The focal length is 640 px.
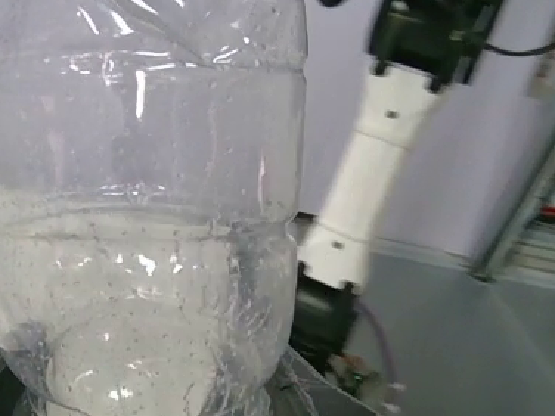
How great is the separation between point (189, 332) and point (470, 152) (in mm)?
834

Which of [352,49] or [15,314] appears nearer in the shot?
[15,314]

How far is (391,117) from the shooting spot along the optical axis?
21.85 inches

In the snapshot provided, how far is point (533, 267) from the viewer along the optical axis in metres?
0.980

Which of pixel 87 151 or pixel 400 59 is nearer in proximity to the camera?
pixel 87 151

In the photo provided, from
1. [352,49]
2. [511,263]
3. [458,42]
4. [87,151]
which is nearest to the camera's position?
[87,151]

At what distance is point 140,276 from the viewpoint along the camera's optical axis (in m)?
0.087

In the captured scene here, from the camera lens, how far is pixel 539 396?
0.766 m

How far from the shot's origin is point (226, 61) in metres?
0.091

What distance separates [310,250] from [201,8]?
0.510 metres

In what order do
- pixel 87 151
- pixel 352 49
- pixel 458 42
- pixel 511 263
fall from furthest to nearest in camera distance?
1. pixel 511 263
2. pixel 352 49
3. pixel 458 42
4. pixel 87 151

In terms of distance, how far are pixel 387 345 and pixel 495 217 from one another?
0.260 meters

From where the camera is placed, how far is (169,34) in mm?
89

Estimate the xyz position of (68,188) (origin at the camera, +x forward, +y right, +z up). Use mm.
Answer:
(85, -29, 3)

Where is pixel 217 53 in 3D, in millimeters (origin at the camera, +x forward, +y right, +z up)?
(91, -9, 21)

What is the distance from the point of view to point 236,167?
0.093 m

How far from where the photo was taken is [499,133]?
86.3 centimetres

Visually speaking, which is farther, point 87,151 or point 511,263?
point 511,263

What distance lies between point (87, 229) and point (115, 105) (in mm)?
17

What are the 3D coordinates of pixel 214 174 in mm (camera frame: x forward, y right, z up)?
(91, -9, 5)

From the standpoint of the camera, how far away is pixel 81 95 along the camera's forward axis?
0.085 meters

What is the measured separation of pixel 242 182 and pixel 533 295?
2.982 feet
